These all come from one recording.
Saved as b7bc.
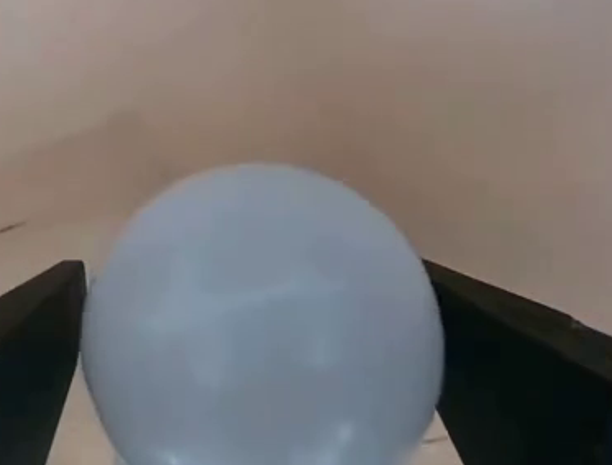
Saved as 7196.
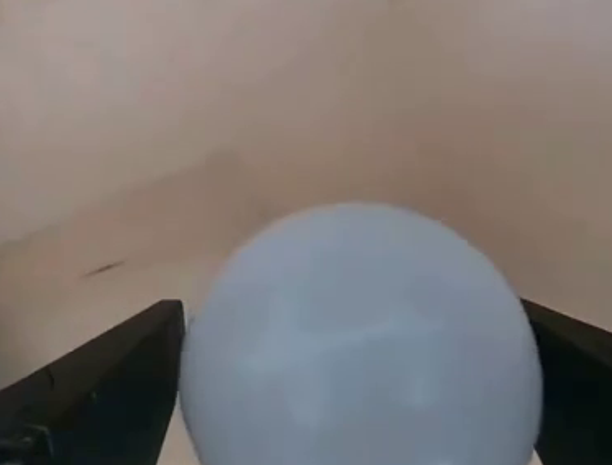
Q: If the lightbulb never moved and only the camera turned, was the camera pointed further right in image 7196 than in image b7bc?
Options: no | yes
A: no
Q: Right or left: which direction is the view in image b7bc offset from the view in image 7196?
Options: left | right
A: right
